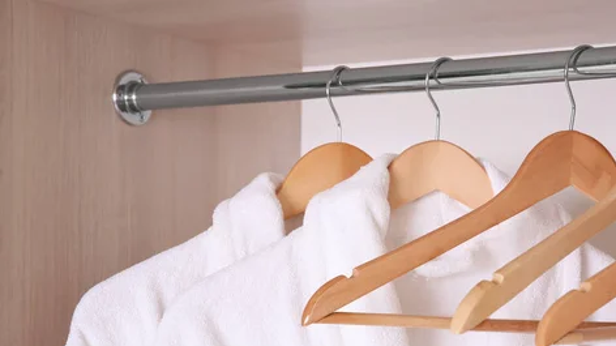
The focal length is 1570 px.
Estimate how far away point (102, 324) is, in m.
1.296
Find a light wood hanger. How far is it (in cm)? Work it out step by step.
Location: (320, 166)
Endpoints: (287, 218), (346, 67)
Span in pixels = √((346 − 287)² + (218 − 67)²) = 162 px
Physical span ≈ 13.9 cm
Depth = focal length × physical span ÷ span in pixels = 1570 × 13.9 ÷ 162 = 134.7 cm
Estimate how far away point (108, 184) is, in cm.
142.4
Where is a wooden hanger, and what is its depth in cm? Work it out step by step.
Location: (505, 204)
Endpoints: (302, 319), (602, 146)
Span in pixels = √((602 − 302)² + (319 − 146)²) = 346 px
Physical span ≈ 26.2 cm
Depth = focal length × physical span ÷ span in pixels = 1570 × 26.2 ÷ 346 = 118.9 cm
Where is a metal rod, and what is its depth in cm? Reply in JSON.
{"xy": [453, 73], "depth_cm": 127.3}
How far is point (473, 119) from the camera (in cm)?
163.0
